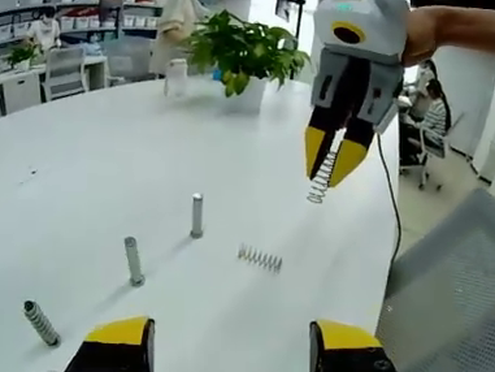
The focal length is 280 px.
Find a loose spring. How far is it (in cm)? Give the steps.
Position in the image: (261, 256)
Endpoints: (238, 251), (281, 266)
Size in the image = sqrt((281 - 238)^2 + (266 - 251)^2) = 46 px
Actual size ≈ 5.5 cm
Distance = focal length * actual size / size in the image = 280 * 5.5 / 46 = 33.5 cm
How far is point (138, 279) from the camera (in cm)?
26.2
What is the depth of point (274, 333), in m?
0.24
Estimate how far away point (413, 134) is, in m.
2.66
